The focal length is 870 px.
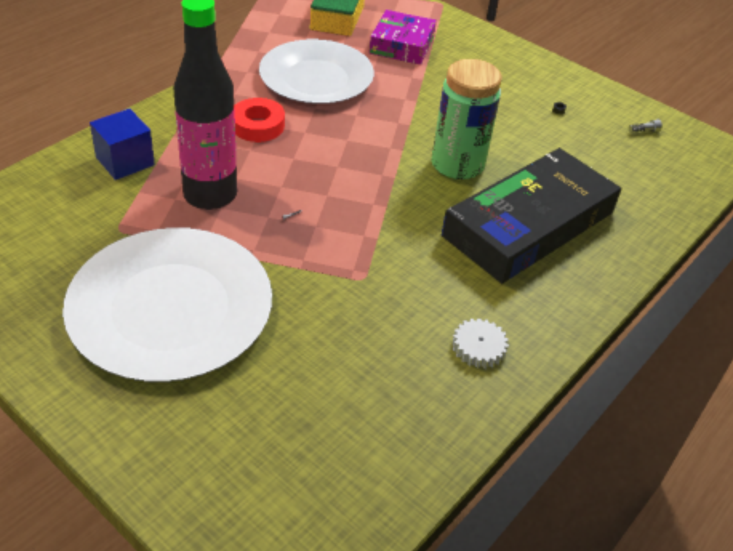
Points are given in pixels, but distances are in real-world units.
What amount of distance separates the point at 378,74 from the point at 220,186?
13.13 inches

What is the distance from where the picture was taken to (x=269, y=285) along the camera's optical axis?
2.765ft

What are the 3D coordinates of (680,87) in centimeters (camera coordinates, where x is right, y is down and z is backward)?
(89.0, -53.3, -246.0)

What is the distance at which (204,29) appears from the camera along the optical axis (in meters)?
0.80

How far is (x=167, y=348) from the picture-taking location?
2.604ft

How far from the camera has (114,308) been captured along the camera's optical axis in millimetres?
822

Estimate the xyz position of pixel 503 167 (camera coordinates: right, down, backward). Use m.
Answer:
(0.161, -0.128, -1.024)

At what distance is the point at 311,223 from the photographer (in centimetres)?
93.1

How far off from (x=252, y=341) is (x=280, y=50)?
502 mm

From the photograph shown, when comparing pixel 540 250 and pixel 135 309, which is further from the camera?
pixel 540 250

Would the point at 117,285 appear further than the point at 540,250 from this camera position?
No

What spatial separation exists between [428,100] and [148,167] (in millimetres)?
370

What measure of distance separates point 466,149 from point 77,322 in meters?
0.45

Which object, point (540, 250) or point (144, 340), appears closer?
point (144, 340)

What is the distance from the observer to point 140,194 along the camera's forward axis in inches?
37.11

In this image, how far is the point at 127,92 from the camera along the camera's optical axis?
7.386ft

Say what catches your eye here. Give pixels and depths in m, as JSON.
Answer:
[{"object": "sponge", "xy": [338, 5], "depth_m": 1.185}, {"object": "block", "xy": [122, 143], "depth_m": 0.930}, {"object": "box", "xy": [402, 37], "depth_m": 1.159}]

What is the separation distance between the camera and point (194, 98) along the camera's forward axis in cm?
83.3
